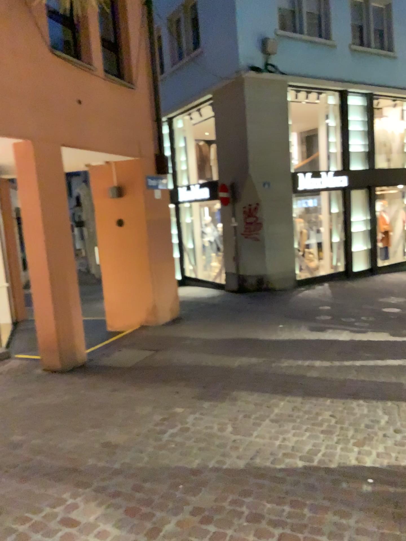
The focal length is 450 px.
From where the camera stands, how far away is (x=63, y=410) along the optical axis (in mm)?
3922

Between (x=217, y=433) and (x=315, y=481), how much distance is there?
0.89 meters

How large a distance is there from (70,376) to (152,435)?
183 centimetres

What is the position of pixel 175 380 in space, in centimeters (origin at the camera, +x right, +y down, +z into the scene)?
(-27, 119, 465)

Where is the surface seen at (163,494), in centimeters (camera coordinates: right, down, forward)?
(-23, 133, 261)

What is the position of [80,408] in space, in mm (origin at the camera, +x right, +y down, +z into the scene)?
(-1067, 1257, 3961)

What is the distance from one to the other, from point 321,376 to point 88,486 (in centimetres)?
265

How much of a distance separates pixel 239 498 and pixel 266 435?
83cm

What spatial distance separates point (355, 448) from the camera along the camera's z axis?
3.07 m

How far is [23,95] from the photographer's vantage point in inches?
184

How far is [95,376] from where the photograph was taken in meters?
4.85

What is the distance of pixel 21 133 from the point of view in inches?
183

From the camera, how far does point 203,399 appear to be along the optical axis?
13.4ft

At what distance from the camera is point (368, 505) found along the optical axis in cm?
243

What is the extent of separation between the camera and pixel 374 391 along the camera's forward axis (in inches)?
161

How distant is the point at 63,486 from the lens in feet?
8.91
